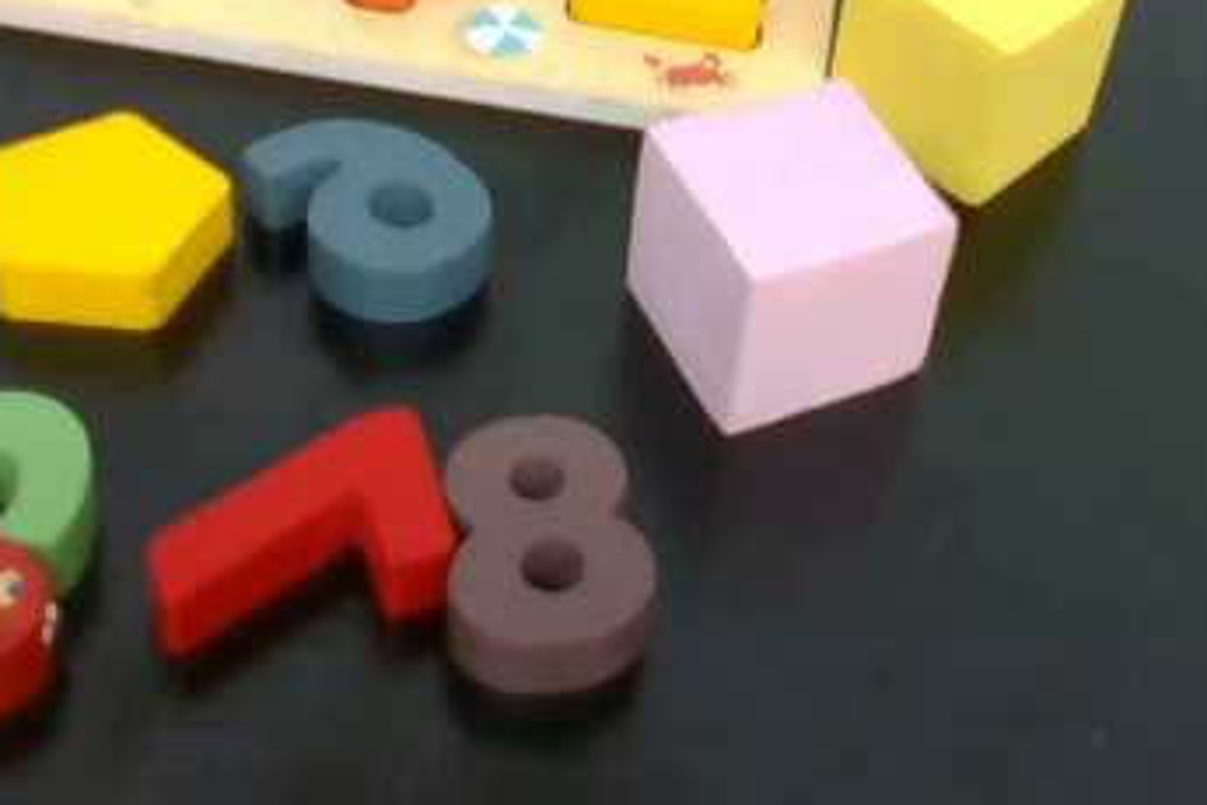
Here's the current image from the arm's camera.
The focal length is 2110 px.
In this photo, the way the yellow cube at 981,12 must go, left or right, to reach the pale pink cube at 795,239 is left.
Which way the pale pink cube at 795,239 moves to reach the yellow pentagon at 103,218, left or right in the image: left.
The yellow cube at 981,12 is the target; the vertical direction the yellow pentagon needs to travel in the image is up.
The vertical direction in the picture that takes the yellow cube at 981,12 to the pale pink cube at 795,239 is down.
